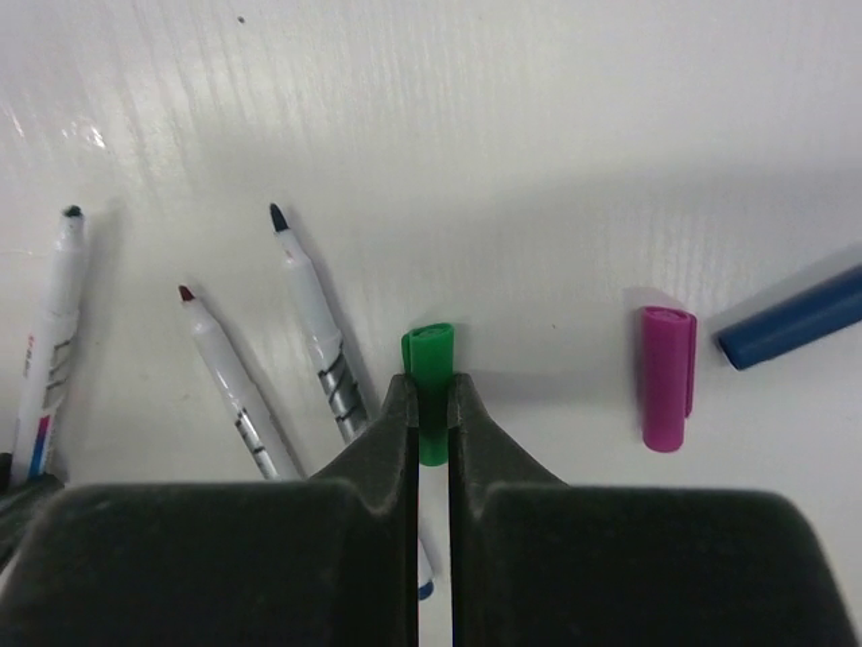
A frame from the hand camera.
Which side of the green cap @ column 426, row 347 needs a block so the magenta cap @ column 668, row 330 can't slide sideways into it, left or right, from the camera's view? -> right
If the magenta cap @ column 668, row 330 is the target, which direction of camera turn would correct the aim, left or right? -> right
If the green cap @ column 426, row 347 started tipping sideways toward the dark blue cap @ column 824, row 309, which side of the green cap @ column 426, row 347, right or left as the camera sees it, would need a brace? -> right
